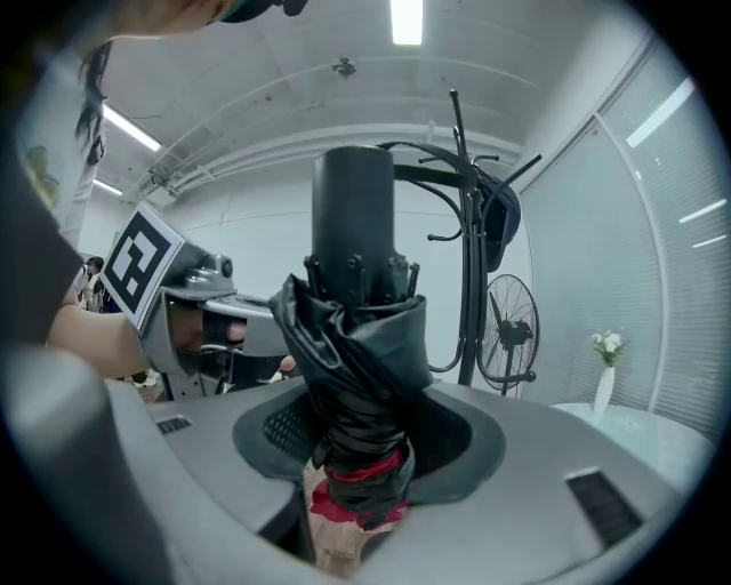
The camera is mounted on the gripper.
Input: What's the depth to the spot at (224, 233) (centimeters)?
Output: 212.1 cm
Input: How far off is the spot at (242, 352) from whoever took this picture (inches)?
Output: 4.0 in
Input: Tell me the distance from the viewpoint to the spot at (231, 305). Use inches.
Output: 4.0 in
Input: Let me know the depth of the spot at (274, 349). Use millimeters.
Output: 116 mm
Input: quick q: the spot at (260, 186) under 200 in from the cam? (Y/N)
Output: Y
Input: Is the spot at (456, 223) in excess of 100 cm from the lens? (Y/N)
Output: Y
